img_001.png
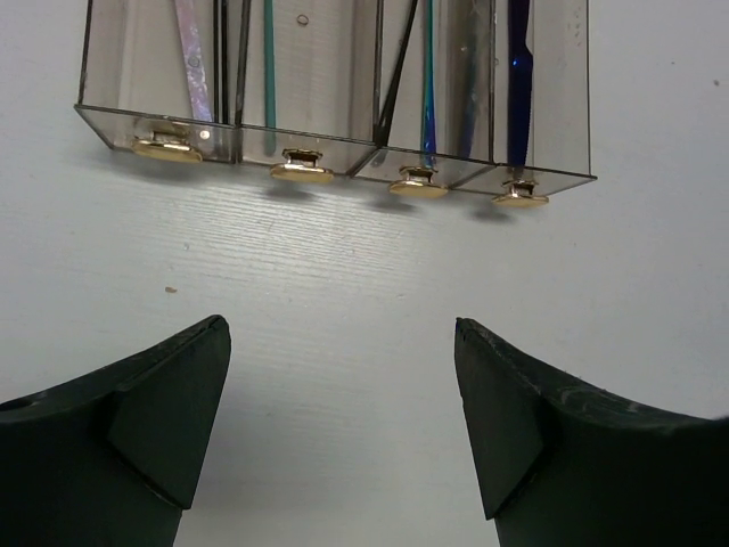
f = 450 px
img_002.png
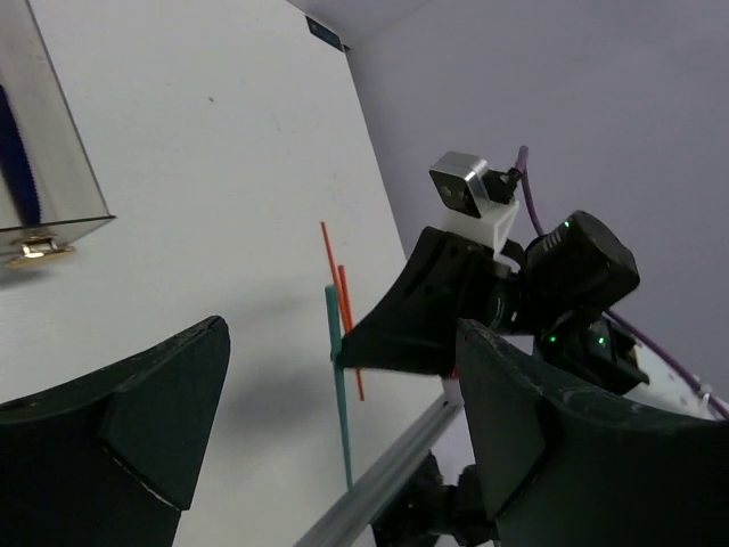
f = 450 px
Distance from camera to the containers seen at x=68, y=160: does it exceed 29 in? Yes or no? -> no
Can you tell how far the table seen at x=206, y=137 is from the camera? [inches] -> 18.9 in
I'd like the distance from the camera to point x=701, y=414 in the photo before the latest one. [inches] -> 15.8 in
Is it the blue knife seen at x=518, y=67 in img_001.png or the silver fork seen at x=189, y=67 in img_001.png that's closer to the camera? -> the silver fork
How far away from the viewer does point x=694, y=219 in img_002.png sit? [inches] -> 26.1 in
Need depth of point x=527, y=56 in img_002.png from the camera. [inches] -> 29.4 in
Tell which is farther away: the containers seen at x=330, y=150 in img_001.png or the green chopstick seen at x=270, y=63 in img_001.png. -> the green chopstick
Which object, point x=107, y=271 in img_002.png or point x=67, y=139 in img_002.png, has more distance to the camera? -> point x=107, y=271 in img_002.png
